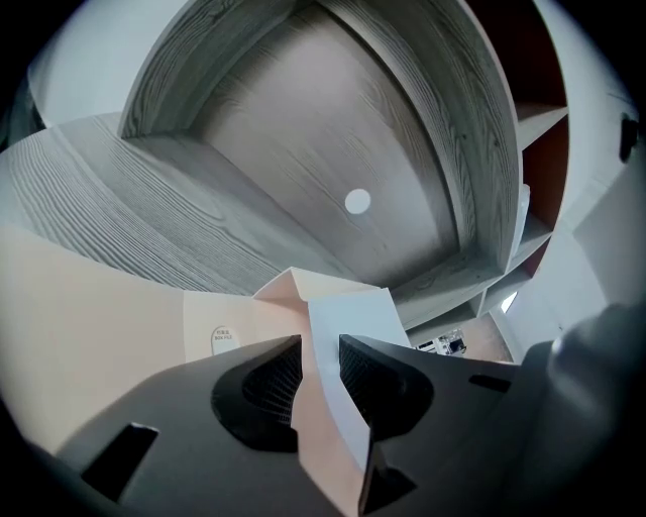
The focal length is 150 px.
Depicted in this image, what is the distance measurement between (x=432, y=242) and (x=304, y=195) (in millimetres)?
325

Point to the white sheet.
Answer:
(347, 317)

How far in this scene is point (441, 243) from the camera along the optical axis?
334 mm

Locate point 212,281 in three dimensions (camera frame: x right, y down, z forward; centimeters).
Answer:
(-8.5, 1.7, 10.3)

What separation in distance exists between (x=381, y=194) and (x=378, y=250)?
0.444ft

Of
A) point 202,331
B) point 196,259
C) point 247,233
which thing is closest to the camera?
point 202,331

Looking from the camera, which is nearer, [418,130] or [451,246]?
[418,130]

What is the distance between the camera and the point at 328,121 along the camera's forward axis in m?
0.180

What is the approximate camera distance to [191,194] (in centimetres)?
12.0

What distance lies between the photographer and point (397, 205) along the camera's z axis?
0.273m

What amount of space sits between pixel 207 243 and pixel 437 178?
36.9 centimetres

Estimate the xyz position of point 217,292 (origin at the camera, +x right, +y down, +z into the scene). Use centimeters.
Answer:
(-8.0, 2.5, 10.2)

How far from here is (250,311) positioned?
0.381 ft

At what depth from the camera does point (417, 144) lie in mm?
195

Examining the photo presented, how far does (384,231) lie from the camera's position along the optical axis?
313mm

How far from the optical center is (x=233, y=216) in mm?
158

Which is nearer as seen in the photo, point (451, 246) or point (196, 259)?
point (196, 259)

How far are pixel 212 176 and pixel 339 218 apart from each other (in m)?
0.222
